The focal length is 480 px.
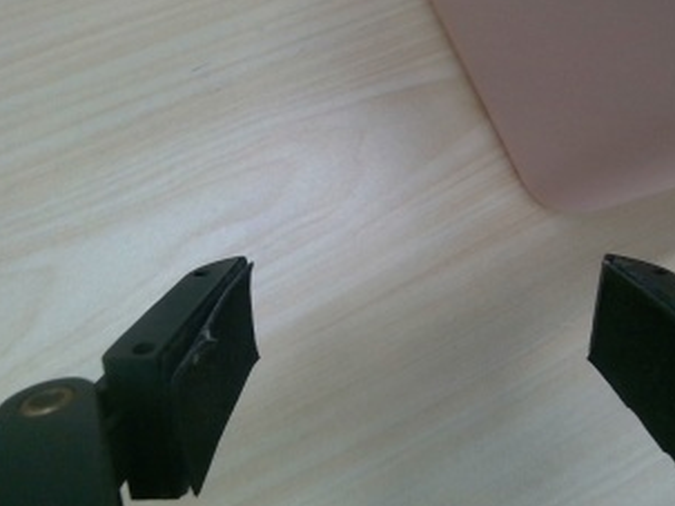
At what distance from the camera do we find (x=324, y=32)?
0.635 feet

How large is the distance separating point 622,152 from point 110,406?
144 mm

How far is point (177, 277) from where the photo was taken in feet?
0.598

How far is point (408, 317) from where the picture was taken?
0.186 m

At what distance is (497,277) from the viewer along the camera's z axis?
19.0 centimetres

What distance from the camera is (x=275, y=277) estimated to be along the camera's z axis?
0.184m

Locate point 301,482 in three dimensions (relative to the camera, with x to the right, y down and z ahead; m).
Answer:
(-0.013, 0.085, 0.179)

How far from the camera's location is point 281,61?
19.1 cm

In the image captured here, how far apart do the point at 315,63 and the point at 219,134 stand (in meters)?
0.047

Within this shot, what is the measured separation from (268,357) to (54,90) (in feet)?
0.415

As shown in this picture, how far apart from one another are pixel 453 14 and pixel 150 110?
4.79 inches

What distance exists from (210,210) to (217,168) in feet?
0.054

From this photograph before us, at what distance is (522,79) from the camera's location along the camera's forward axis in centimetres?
16.1

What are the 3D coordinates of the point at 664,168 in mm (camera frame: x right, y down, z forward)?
(93, -24, 130)

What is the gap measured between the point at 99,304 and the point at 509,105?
16.7 centimetres

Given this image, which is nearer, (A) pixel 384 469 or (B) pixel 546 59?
(B) pixel 546 59

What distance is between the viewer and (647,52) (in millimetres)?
112

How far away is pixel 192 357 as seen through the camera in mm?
74

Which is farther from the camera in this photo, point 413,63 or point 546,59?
point 413,63

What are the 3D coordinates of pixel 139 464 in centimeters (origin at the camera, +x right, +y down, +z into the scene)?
(-2.8, 3.0, 7.1)
